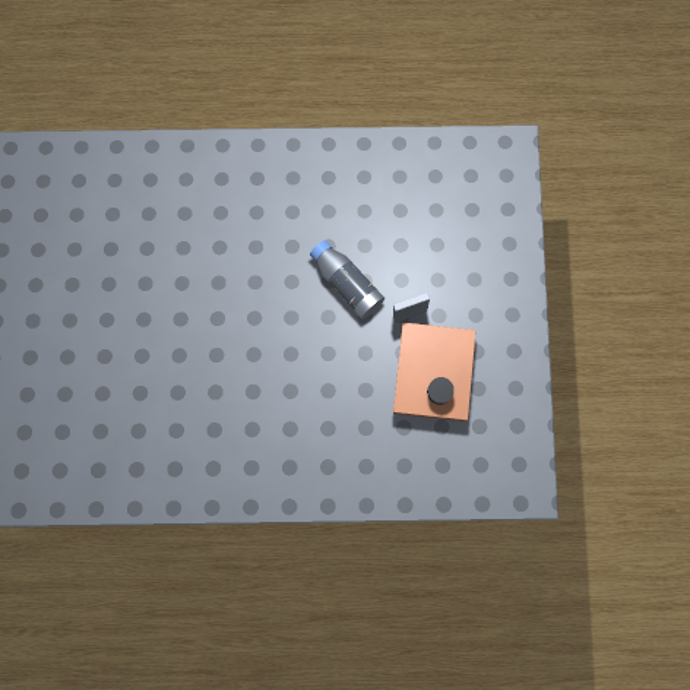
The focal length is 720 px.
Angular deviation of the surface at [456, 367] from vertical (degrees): 90
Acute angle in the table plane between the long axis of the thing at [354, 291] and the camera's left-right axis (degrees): 49
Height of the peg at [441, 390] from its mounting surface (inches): 1
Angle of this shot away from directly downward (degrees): 10
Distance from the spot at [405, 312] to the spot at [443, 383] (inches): 4
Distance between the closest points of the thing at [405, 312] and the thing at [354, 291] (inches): 1
